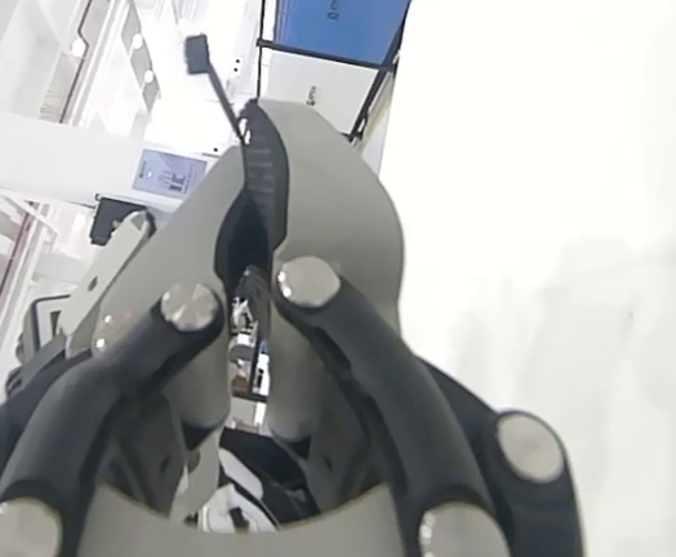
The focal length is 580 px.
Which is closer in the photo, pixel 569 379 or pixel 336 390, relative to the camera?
pixel 336 390

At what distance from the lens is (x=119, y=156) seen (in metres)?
3.413

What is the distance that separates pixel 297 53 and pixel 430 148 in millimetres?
3079

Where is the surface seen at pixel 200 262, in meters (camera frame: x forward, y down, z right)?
(0.102, -0.004, -0.024)

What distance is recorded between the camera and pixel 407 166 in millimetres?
546

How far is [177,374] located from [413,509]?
0.038m

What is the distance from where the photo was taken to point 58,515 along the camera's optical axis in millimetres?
69

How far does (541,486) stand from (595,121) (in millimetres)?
189

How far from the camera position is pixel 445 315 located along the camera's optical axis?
382 mm

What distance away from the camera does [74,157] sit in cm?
336.7

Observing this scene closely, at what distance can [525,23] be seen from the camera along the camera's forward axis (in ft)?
1.000

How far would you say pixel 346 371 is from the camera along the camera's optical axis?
0.085 meters

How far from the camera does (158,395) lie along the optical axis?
0.280ft

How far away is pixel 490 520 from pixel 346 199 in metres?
0.056

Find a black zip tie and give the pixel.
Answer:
(204, 66)

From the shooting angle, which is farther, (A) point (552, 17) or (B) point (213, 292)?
(A) point (552, 17)

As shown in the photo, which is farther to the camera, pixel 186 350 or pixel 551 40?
pixel 551 40

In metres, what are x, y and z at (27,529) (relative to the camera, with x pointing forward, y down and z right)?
(0.067, 0.025, -0.033)
